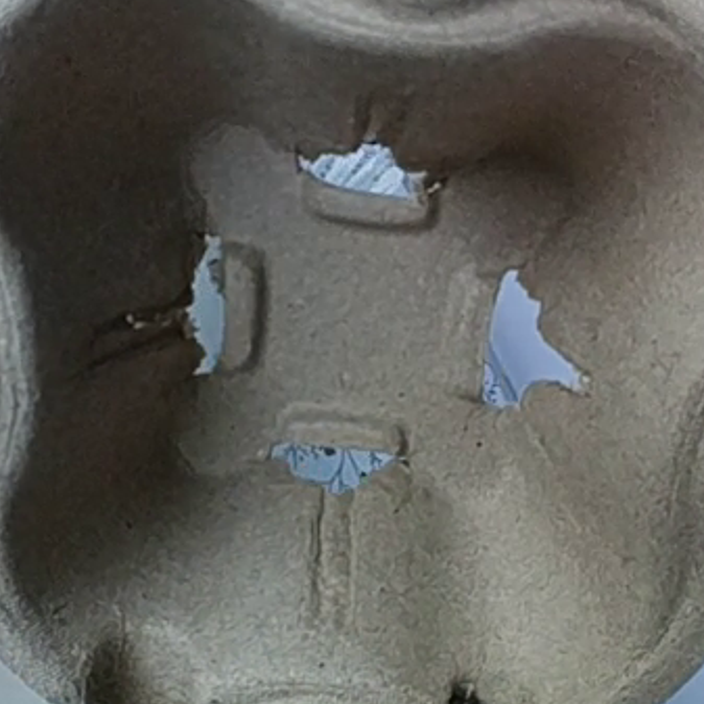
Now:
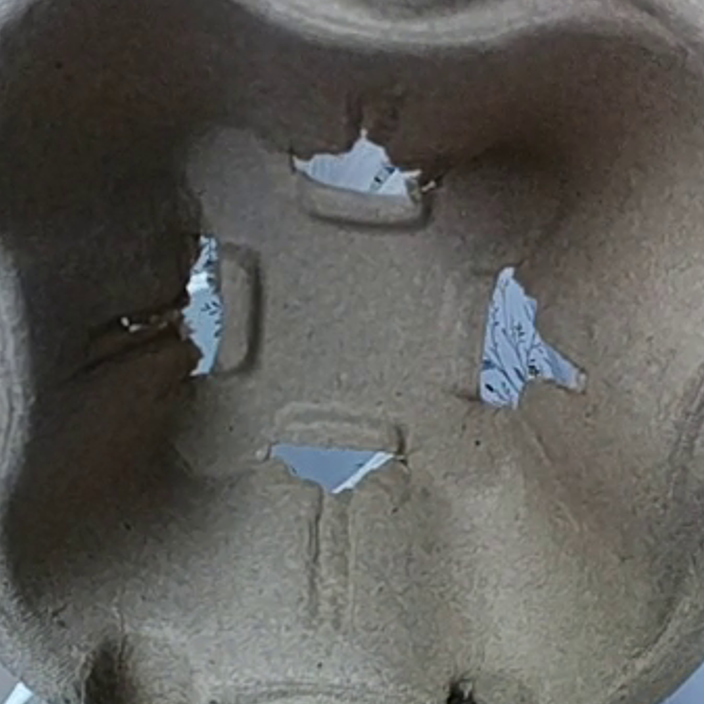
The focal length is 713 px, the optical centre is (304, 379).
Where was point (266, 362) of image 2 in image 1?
moved
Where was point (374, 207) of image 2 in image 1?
moved
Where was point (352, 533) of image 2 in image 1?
moved
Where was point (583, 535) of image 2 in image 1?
moved
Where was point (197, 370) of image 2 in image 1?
moved
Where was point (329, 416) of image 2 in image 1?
moved
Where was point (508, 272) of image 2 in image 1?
moved
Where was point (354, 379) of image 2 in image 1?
moved
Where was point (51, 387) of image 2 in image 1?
on the gripper
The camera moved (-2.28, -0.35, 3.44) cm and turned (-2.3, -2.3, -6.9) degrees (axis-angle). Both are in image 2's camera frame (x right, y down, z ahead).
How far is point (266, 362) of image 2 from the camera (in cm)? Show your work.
Match in image 1: it moved, so can't triangulate
Depth by eye ≈ 10.6 cm
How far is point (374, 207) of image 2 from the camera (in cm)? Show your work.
Match in image 1: it moved, so can't triangulate
Depth by eye ≈ 9.6 cm
